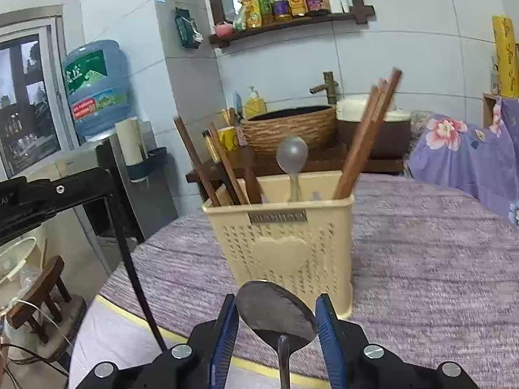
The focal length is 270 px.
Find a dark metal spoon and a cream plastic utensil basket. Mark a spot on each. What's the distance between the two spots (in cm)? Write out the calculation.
Dark metal spoon: pixel (280, 318), depth: about 11.3 cm
Cream plastic utensil basket: pixel (297, 246), depth: about 25.2 cm
Difference across the image: about 3.1 cm
Depth difference = 25.2 - 11.3 = 13.9 cm
Straight-line distance = sqrt(difference across the image^2 + depth difference^2) = sqrt(3.1^2 + 13.9^2) = 14.2 cm
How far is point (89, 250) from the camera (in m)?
1.05
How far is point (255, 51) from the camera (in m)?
1.07
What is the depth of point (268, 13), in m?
0.89
